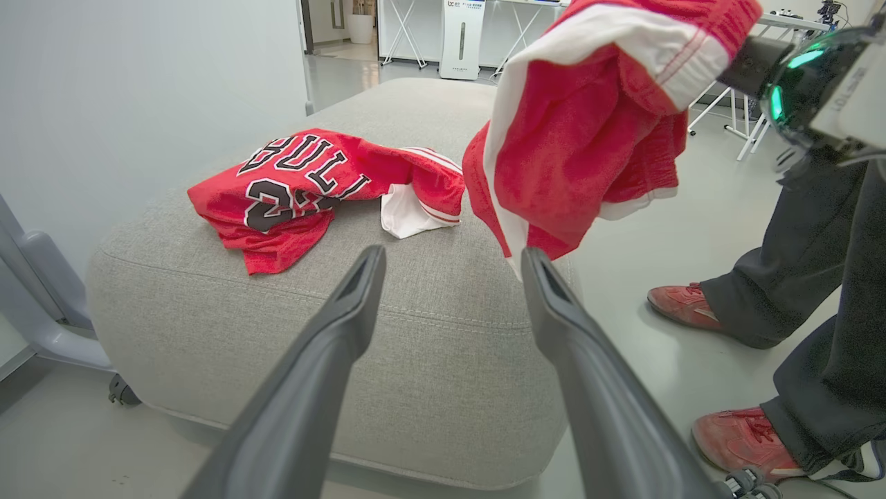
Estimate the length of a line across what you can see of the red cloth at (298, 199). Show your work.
Real size ≈ 23.4 cm
Edges: (210, 223), (447, 159)
Size in the image = √((447 - 210)² + (223 - 159)²) = 245 px
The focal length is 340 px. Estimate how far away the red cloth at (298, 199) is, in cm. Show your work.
Depth = focal length · real size / size in the image = 340 · 23.4 / 245 = 32.5 cm
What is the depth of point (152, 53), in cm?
64.0
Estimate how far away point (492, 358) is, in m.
0.290
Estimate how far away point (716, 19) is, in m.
0.115
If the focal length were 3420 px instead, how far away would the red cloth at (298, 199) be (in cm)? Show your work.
Depth = focal length · real size / size in the image = 3420 · 23.4 / 245 = 326.6 cm
